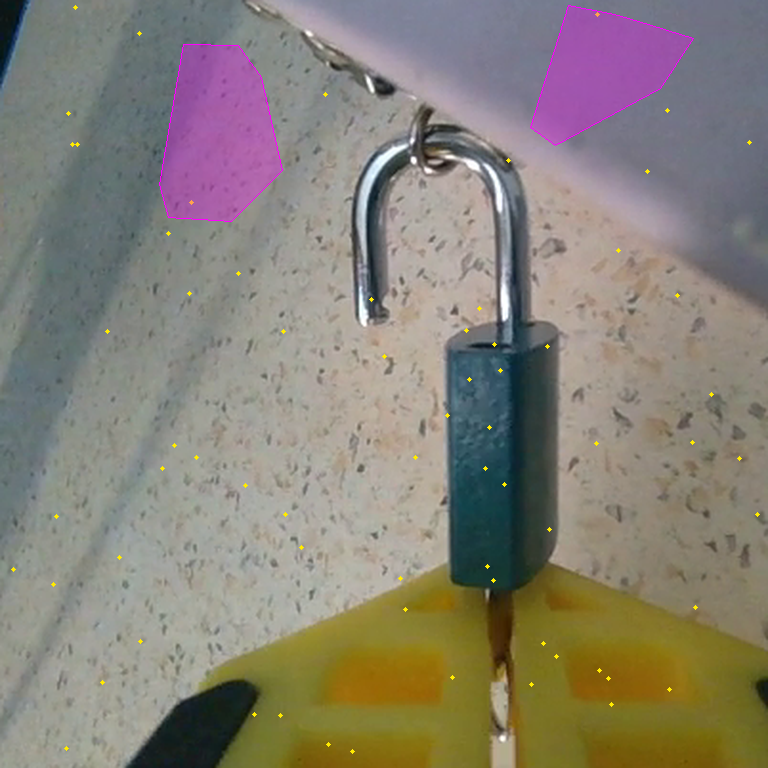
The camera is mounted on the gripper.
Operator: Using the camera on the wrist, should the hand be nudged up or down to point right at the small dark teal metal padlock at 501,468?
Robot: In the picture, up.
